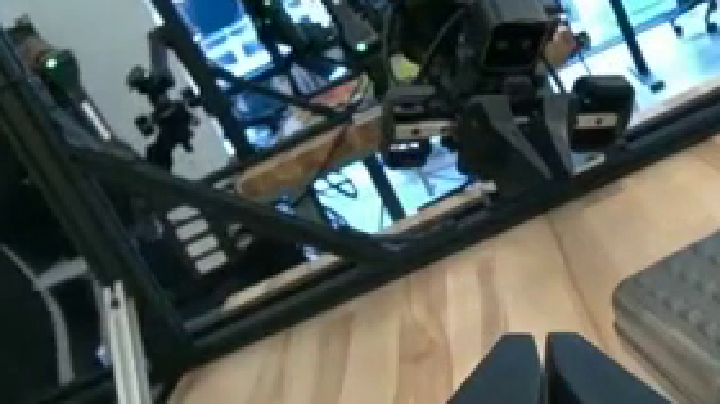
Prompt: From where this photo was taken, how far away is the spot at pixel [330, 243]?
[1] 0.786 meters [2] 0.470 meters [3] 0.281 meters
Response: [1] 0.786 meters

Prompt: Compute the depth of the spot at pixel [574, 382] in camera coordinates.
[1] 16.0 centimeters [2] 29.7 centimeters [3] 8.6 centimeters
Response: [3] 8.6 centimeters

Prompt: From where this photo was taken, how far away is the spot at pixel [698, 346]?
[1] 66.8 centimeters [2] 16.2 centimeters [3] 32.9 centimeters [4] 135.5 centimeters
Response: [3] 32.9 centimeters

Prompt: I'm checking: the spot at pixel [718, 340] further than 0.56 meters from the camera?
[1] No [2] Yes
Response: [1] No

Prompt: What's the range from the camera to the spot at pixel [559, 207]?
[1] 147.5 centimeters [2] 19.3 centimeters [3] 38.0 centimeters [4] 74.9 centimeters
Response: [4] 74.9 centimeters

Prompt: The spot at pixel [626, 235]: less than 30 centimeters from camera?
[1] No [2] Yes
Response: [1] No

